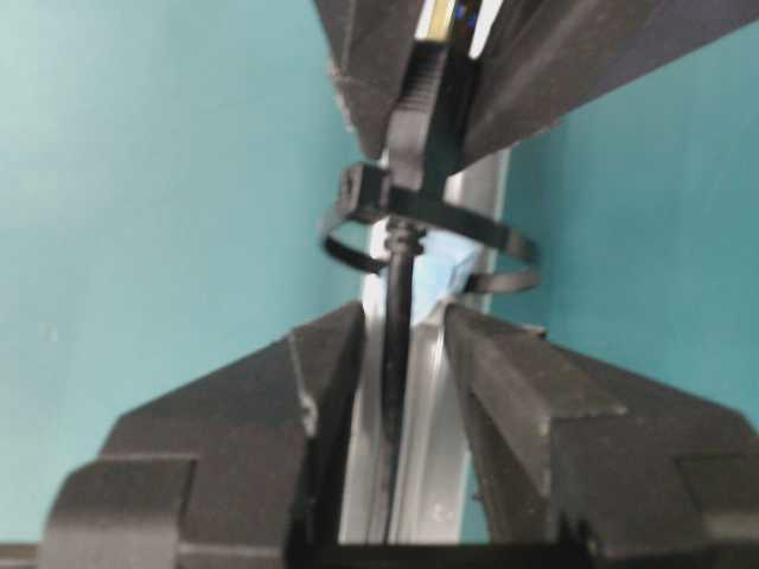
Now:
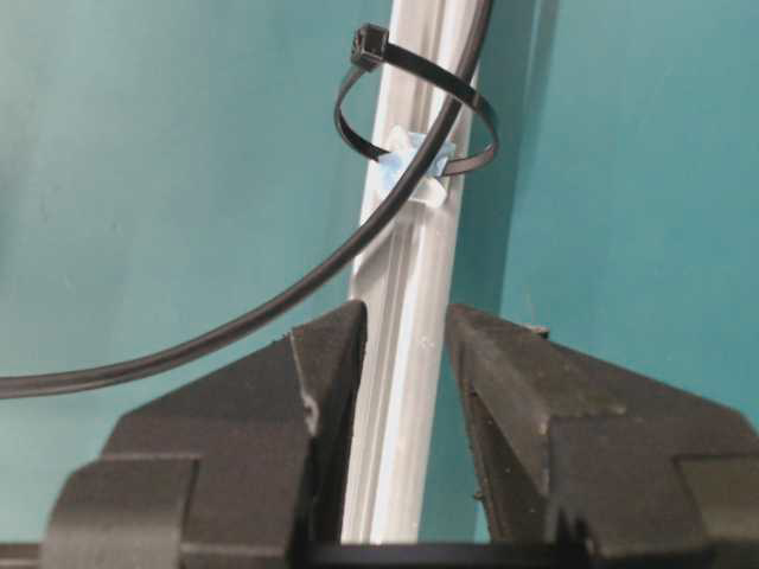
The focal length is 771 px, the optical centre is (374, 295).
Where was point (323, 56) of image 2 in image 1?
[310, 110]
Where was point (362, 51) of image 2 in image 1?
[353, 204]
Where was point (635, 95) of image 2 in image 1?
[702, 157]
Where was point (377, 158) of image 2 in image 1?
[377, 271]
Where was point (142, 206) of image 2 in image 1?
[83, 309]
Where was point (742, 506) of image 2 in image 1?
on the gripper
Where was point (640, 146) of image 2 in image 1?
[709, 224]
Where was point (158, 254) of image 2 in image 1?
[102, 370]
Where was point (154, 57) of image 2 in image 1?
[97, 113]
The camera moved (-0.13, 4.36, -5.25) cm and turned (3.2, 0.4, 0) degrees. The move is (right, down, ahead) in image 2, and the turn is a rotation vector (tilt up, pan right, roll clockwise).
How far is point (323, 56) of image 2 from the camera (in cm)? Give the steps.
Same point in image 1: (310, 110)
Lens distortion: small
Corrected for the turn = (310, 110) rotated by (-3.2, -0.4, 0) degrees = (305, 155)
Disparity in y = 155 − 56 = 99 px
Pixels from centre = 155 − 295 = -140 px
Depth = (focal length × move down − pixels from centre × move ahead) ÷ disparity = (771 × 4.36 − (-140) × (-5.25)) ÷ 99 = (3361.56 − 735) ÷ 99 = 2626.56 ÷ 99 = 26.5 cm
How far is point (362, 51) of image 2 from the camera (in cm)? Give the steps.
Same point in image 1: (353, 204)
Lens distortion: small
Corrected for the turn = (353, 204) rotated by (-3.2, -0.4, 0) degrees = (348, 247)
Disparity in y = 247 − 51 = 196 px
Pixels from centre = 247 − 295 = -48 px
Depth = (focal length × move down − pixels from centre × move ahead) ÷ disparity = (771 × 4.36 − (-48) × (-5.25)) ÷ 196 = (3361.56 − 252) ÷ 196 = 3109.56 ÷ 196 = 15.9 cm
